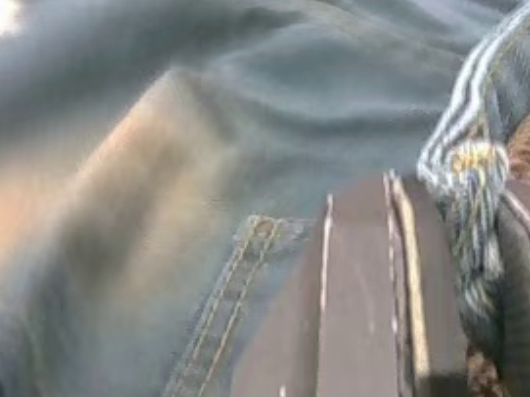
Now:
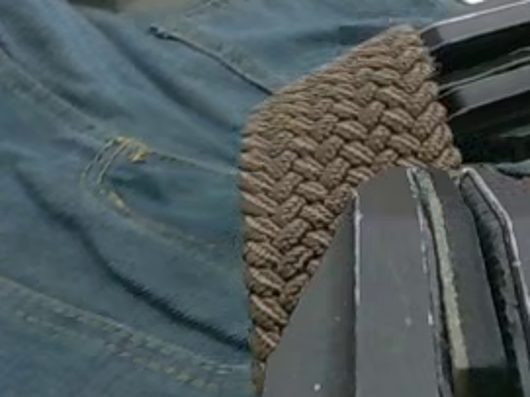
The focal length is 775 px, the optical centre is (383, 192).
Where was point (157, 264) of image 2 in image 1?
hidden
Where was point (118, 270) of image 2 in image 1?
hidden
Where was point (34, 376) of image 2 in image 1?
hidden
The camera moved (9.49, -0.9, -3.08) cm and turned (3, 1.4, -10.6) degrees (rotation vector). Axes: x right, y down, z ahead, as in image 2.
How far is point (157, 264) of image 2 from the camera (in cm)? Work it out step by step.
Match in image 1: hidden, so can't triangulate
Estimated depth ≈ 24.1 cm
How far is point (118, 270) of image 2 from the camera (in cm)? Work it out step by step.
Match in image 1: hidden, so can't triangulate
Estimated depth ≈ 23.7 cm
